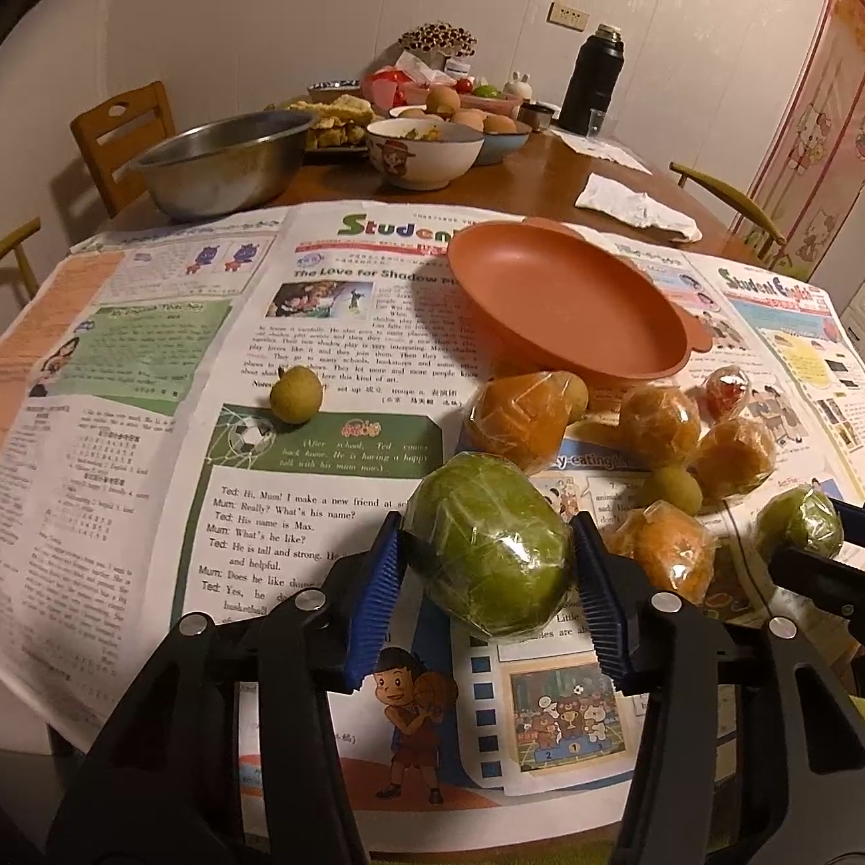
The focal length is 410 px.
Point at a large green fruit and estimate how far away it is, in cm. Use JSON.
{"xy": [488, 551], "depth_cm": 9.5}
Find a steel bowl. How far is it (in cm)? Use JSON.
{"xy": [225, 166], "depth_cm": 21.8}
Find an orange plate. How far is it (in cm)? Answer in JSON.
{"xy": [573, 307], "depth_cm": 24.6}
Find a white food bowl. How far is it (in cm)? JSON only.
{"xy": [406, 164], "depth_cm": 30.1}
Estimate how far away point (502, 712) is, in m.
0.109
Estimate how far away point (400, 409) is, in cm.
17.8
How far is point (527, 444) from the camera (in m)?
0.144
